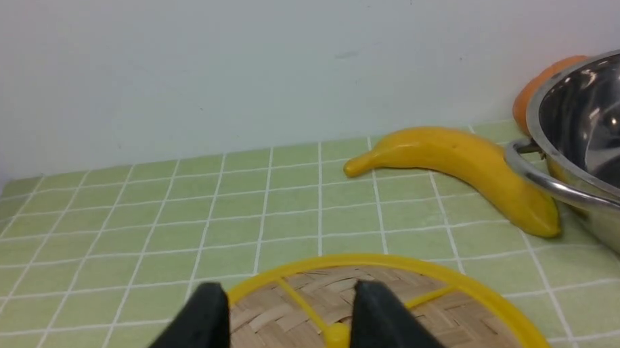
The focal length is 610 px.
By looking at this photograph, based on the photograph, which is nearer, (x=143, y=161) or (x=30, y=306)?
(x=30, y=306)

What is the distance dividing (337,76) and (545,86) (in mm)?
178

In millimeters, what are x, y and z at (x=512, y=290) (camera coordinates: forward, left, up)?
(398, -128, -75)

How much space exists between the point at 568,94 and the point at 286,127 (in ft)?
0.807

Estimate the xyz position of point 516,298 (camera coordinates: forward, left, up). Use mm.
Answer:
(392, -129, -78)

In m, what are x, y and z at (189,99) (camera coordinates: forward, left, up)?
(0.569, 0.114, 0.070)

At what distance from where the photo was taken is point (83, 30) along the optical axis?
0.525m

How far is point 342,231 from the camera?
0.472 m

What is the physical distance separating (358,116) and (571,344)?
0.296m

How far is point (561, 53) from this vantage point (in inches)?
22.12

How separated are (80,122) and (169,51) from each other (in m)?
0.118

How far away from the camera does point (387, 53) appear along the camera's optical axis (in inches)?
21.81

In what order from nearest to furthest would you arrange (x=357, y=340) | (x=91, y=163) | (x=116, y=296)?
(x=357, y=340) < (x=116, y=296) < (x=91, y=163)

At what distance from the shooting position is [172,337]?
91mm

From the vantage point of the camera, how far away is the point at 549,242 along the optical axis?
0.432 m

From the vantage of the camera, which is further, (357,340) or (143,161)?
(143,161)

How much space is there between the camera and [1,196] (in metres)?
0.586

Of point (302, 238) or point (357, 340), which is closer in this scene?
point (357, 340)

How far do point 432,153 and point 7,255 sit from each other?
1.193 feet

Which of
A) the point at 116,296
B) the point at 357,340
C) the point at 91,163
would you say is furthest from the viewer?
the point at 91,163

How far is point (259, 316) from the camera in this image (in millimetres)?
373

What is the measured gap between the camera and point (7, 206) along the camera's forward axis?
1.858 ft

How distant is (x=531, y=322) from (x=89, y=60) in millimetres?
417
